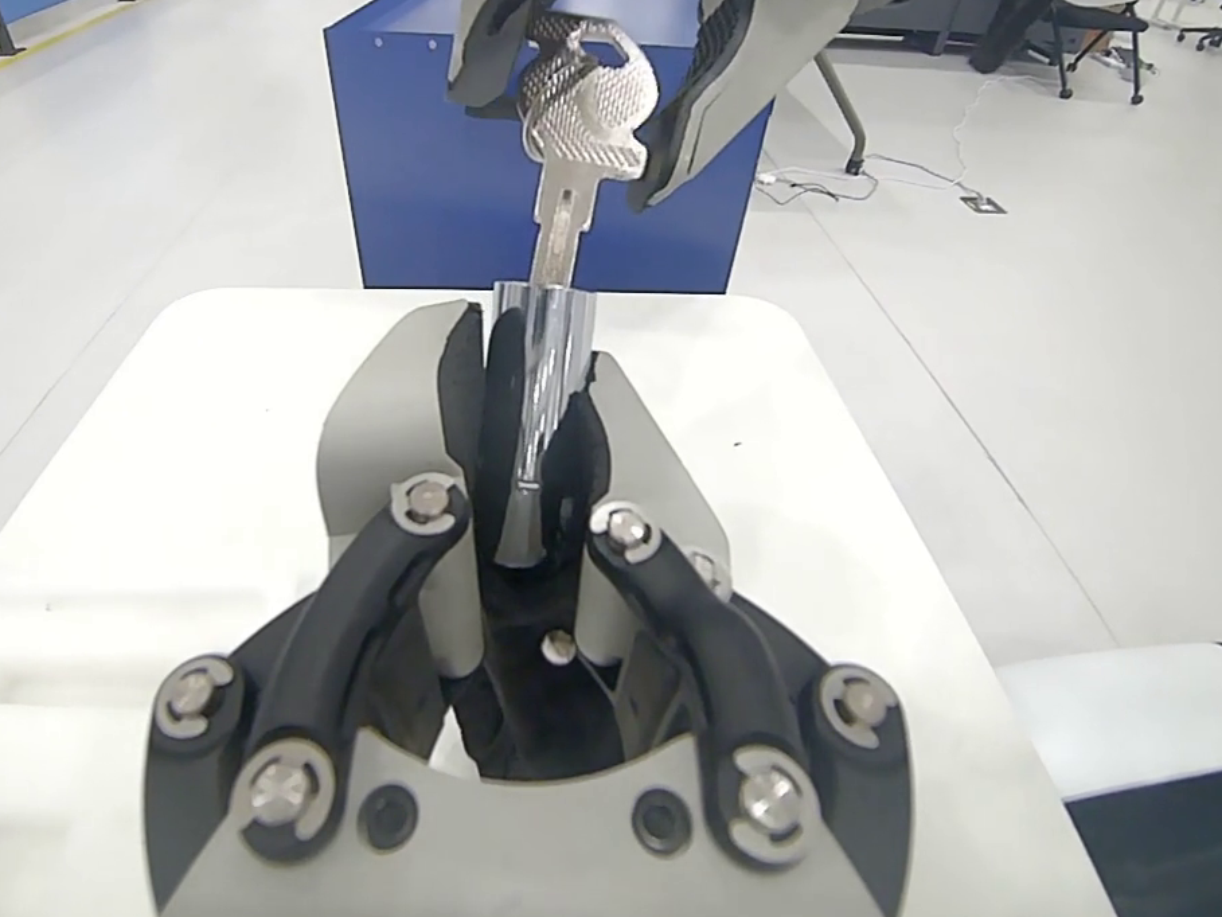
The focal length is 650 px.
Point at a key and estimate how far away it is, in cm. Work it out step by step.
Pixel: (581, 110)
Edges: (526, 149), (644, 149)
Span in pixels = 644 - 526 = 118 px
True span ≈ 2.1 cm
Distance from the camera = focal length × true span / span in pixels = 650 × 2.1 / 118 = 11.6 cm
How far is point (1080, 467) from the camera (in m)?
1.332
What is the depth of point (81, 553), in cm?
39.2
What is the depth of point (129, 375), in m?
0.525
